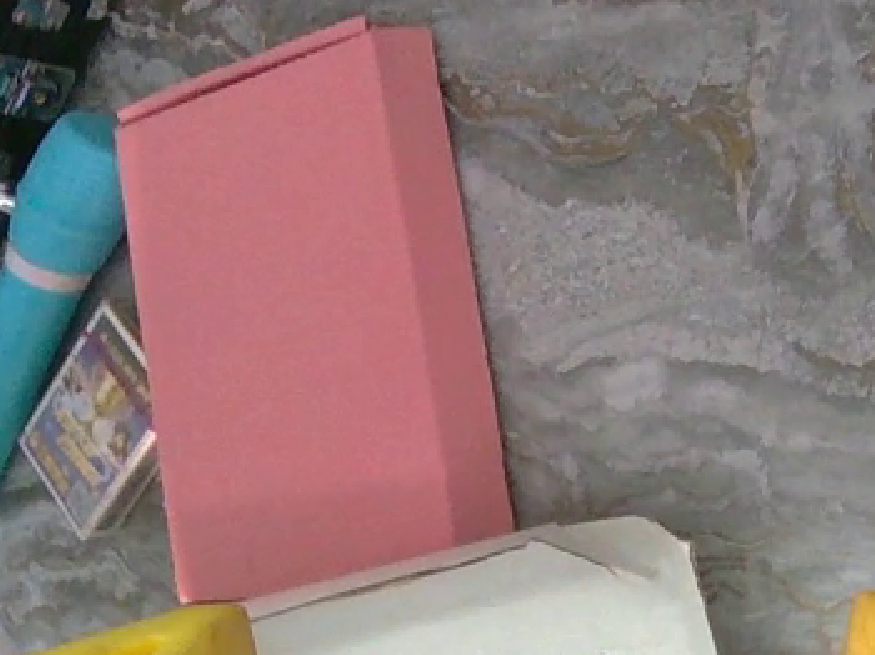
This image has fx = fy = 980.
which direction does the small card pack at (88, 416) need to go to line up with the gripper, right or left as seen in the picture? right
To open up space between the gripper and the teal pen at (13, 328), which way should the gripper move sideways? right
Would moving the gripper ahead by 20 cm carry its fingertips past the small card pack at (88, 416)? no
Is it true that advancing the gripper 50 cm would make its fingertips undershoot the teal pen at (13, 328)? no
